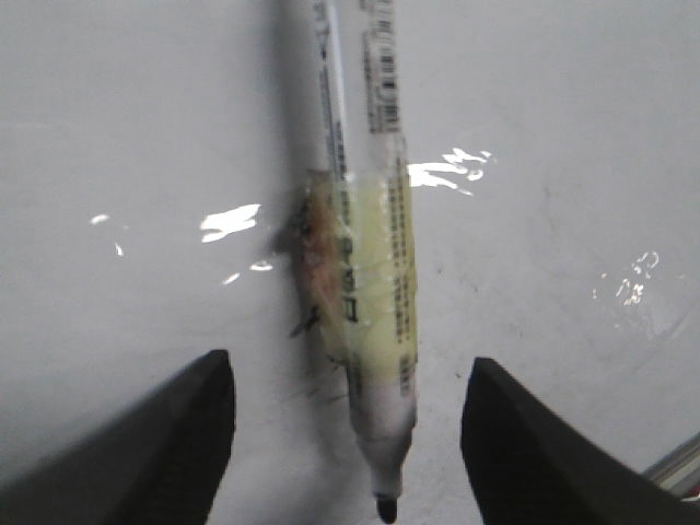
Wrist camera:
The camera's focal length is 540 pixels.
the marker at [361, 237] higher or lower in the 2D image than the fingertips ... Higher.
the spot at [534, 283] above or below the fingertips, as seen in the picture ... Above.
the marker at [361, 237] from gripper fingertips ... 35 millimetres.
